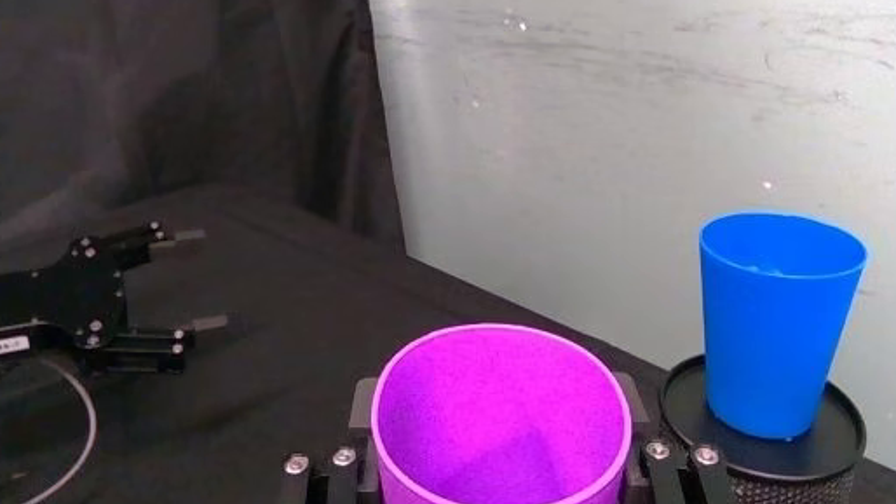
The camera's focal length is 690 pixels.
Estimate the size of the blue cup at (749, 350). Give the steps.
True size ≈ 9.6 cm
Edge pixels: (726, 423), (793, 216)
Size in the image = √((793 − 726)² + (423 − 216)²) = 218 px
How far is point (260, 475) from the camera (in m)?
0.41
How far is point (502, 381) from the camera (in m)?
0.17
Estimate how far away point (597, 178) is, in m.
0.86
